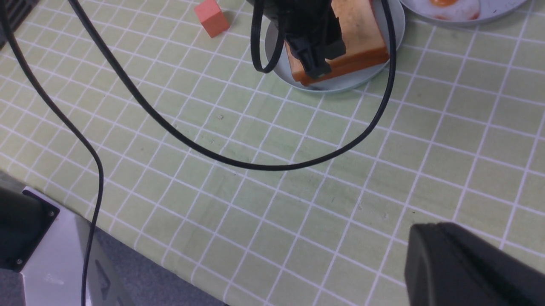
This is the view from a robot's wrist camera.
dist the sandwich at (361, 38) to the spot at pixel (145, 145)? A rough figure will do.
about 13 inches

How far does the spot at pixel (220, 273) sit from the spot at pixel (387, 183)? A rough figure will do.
about 9 inches

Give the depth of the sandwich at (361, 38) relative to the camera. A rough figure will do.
about 18 inches

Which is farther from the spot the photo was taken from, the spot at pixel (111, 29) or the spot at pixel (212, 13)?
the spot at pixel (111, 29)

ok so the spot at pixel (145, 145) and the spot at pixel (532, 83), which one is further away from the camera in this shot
the spot at pixel (145, 145)

